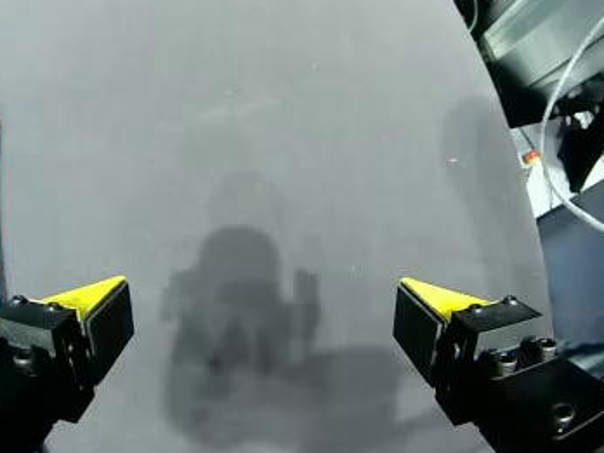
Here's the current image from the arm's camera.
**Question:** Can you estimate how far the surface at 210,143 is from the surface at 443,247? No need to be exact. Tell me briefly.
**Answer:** That's roughly 265 mm.

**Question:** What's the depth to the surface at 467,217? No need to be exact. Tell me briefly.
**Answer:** 395 mm.

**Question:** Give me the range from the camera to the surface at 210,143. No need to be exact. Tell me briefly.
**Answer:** Somewhere near 329 mm.

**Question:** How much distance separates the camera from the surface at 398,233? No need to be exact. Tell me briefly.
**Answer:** Around 369 mm.

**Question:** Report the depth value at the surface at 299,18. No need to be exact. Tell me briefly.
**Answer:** Maybe 368 mm.

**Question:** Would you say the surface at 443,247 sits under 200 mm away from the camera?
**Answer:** no

